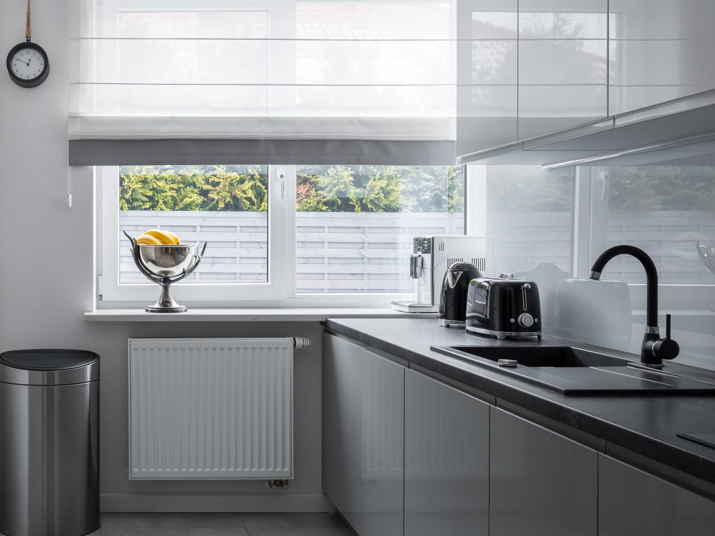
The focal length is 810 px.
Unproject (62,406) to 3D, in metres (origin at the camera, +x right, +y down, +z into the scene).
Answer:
(-1.15, 0.54, 3.08)

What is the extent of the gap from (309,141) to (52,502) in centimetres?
181

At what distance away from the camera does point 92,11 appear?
3362 millimetres

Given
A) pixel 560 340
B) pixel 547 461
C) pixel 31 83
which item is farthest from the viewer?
pixel 31 83

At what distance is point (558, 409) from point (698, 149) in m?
0.87

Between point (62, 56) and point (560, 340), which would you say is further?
point (62, 56)

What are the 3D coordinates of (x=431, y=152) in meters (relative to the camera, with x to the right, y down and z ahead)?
(0.32, -0.51, 3.59)

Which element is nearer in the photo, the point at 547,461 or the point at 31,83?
the point at 547,461

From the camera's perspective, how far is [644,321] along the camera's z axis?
7.84 feet

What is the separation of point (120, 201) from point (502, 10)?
1.91 metres

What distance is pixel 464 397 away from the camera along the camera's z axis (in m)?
2.16

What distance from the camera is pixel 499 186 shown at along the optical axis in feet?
11.1

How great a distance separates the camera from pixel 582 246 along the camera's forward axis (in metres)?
2.71

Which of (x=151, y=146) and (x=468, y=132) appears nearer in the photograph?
(x=468, y=132)

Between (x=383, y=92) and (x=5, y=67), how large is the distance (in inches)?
65.0

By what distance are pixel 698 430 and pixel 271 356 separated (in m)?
2.25

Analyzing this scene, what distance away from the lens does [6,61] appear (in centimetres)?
332

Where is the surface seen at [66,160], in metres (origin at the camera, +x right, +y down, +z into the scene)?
(-1.26, -0.47, 3.40)

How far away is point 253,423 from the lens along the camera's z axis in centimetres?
348

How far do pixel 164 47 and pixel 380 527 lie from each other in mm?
2150

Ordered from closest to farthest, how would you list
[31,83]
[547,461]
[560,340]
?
[547,461] → [560,340] → [31,83]

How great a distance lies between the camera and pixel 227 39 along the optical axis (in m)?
3.49

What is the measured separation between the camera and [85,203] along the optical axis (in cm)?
344
